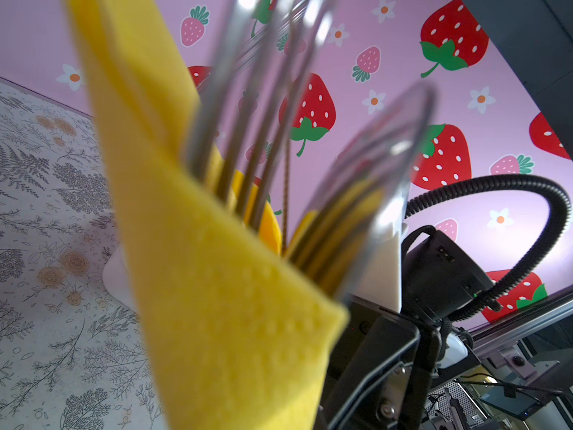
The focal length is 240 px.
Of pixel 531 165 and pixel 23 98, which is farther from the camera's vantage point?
pixel 531 165

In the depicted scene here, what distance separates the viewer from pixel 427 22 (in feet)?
2.223

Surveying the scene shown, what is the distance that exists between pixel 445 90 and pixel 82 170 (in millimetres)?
876

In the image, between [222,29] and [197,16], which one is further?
[222,29]

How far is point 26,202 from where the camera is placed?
0.337 metres

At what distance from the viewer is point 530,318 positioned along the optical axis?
2.038ft

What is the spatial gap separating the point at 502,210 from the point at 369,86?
0.468 m

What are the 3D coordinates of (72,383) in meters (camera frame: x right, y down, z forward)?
(-0.256, 0.188, 0.269)

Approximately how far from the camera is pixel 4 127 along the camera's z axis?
370 mm

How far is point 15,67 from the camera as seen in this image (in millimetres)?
440

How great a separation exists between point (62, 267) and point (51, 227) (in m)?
0.063

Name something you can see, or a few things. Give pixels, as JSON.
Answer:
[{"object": "utensils", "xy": [241, 111]}]

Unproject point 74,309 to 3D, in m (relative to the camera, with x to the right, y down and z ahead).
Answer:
(-0.292, 0.121, 0.316)

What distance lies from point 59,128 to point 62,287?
333 mm

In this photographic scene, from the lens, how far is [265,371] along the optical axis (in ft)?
0.200

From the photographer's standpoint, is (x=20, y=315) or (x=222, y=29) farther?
(x=222, y=29)

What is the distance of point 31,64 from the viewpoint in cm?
45.2

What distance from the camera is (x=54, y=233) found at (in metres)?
0.349
